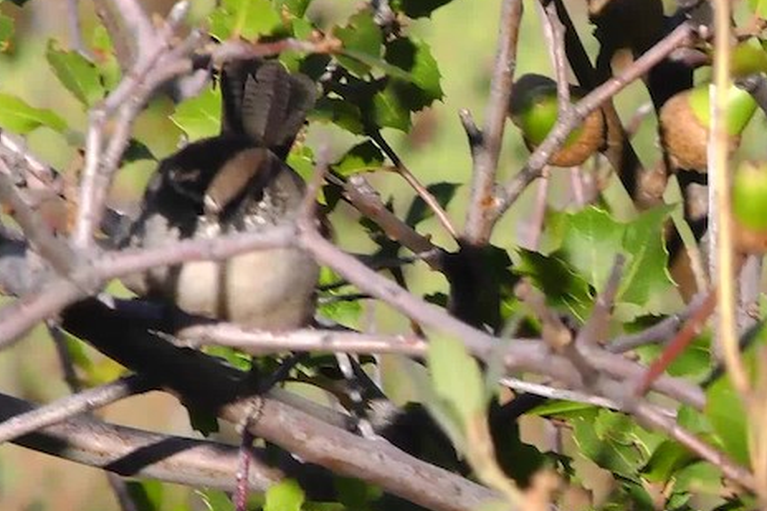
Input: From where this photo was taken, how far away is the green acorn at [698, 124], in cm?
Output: Approximately 60.7 cm.
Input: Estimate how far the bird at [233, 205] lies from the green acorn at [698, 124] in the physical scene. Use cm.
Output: Roughly 14.3 cm in a straight line.
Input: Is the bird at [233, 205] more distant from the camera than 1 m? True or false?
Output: False
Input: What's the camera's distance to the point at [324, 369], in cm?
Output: 62.9 cm.
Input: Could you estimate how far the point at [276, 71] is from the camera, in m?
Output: Somewhere near 0.597 m.
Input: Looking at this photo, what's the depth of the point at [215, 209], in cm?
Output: Estimated at 65.0 cm.
